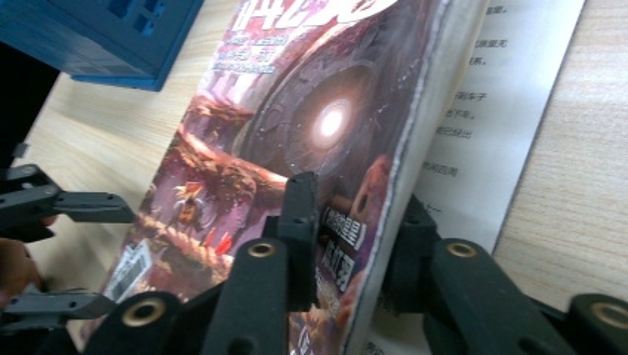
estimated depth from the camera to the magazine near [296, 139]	12.7 centimetres
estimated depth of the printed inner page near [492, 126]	10.5 centimetres
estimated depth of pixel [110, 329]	5.1 centimetres
